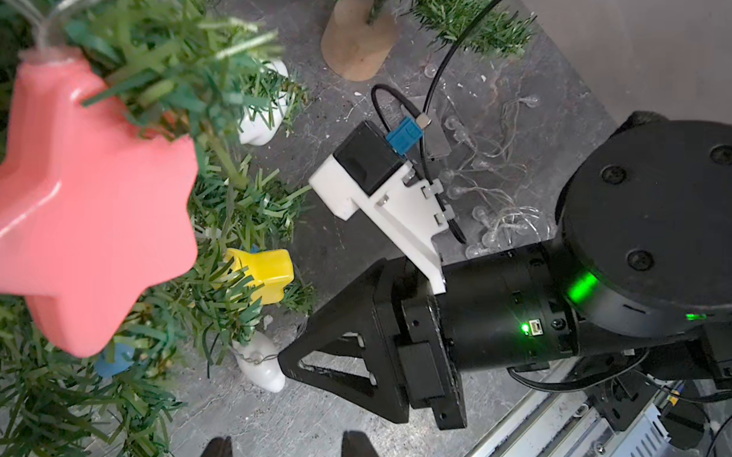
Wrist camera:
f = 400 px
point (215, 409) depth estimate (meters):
0.31
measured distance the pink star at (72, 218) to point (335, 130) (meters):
0.41
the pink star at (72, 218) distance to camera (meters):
0.07
